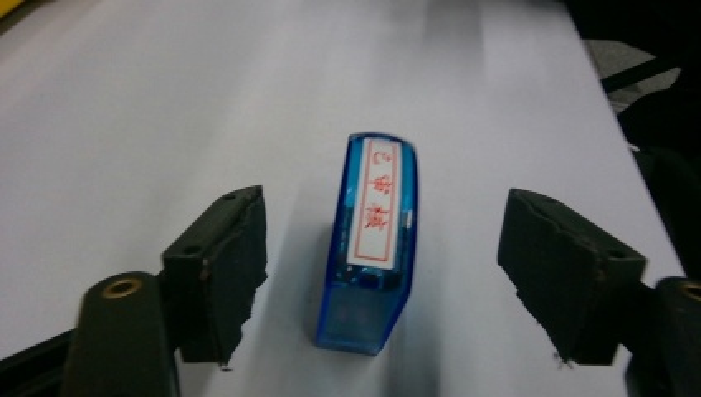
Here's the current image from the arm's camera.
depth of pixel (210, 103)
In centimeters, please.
Depth: 17.6 centimeters.

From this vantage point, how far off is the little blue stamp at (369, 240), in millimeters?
76 millimeters from the camera.

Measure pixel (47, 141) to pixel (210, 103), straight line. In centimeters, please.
About 6.9 centimeters apart.

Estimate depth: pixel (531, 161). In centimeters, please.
Approximately 17.8 centimeters.

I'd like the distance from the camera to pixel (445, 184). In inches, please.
About 6.4 inches from the camera.

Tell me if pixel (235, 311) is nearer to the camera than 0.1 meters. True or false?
True.

